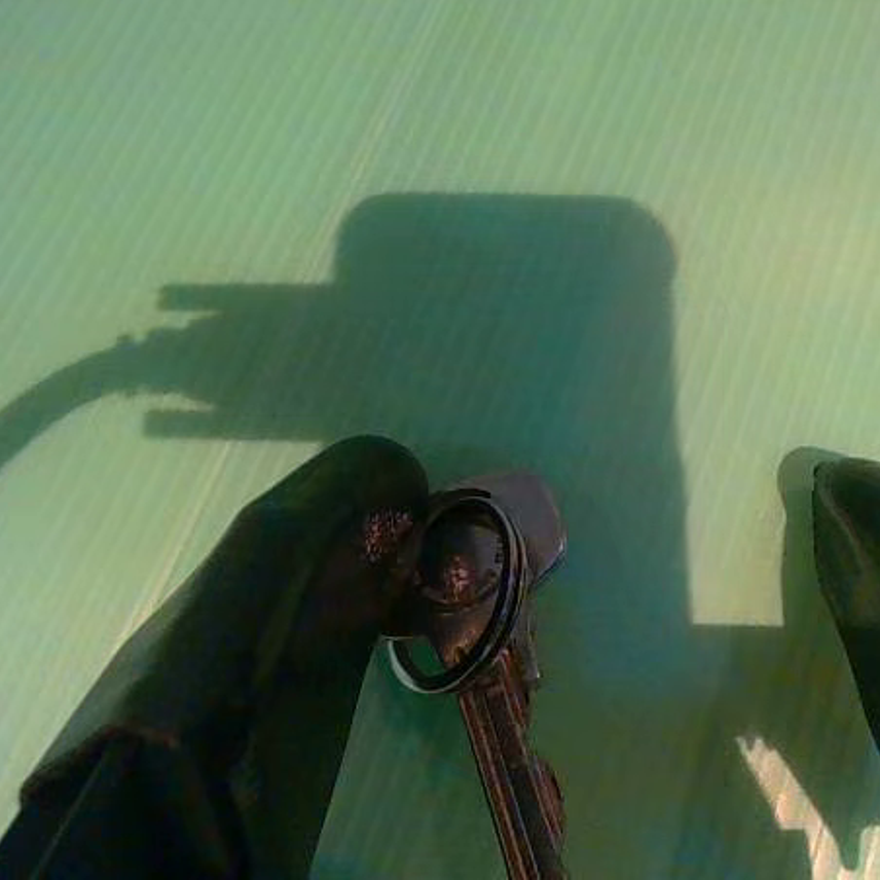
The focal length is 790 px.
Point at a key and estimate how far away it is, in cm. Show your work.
Location: (491, 540)
Edge pixels: (400, 676), (540, 676)
Apparent span = 540 − 400 = 140 px
Actual span ≈ 1.7 cm
Distance = focal length × actual span / apparent span = 790 × 1.7 / 140 = 9.6 cm
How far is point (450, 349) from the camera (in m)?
0.111
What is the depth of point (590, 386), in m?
0.108
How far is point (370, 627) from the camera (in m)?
0.090
